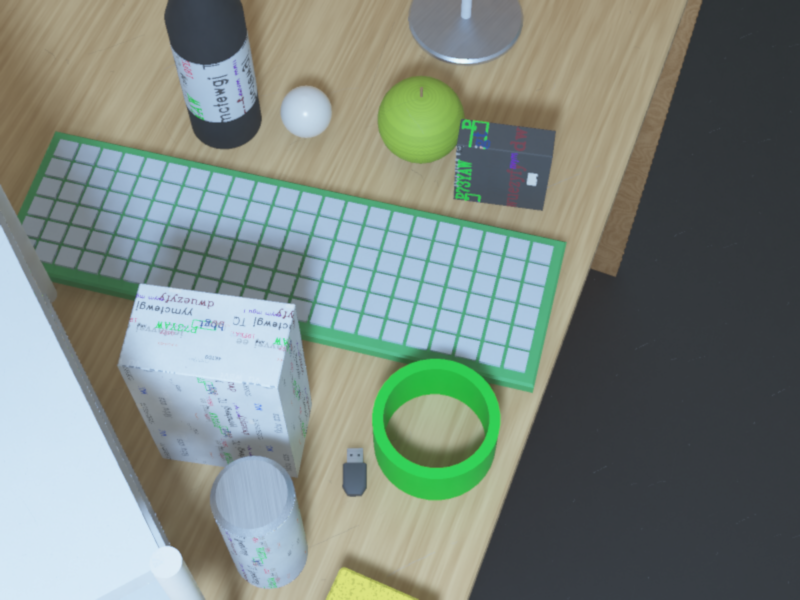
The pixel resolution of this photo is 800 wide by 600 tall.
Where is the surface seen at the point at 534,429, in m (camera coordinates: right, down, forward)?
(0.172, 0.166, 1.643)

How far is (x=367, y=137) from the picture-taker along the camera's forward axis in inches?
42.58

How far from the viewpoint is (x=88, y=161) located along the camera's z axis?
1.052m

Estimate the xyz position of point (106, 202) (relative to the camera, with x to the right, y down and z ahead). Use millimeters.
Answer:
(-236, -79, 1034)

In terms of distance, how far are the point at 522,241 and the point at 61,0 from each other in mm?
477

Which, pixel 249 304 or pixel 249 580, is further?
pixel 249 580

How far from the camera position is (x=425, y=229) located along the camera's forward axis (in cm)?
102.1

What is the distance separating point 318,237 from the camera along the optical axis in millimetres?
1022

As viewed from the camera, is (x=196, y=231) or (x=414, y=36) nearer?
(x=196, y=231)

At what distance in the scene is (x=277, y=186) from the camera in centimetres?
104.4

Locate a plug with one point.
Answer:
(354, 473)

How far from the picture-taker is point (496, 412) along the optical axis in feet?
3.008

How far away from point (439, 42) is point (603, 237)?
61.6 centimetres

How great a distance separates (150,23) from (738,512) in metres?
0.937

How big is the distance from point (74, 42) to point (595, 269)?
0.850 meters

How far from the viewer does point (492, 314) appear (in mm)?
987

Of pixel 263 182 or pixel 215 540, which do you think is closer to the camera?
pixel 215 540

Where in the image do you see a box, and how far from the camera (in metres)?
(218, 376), 0.798 metres

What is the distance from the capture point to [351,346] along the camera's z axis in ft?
3.221
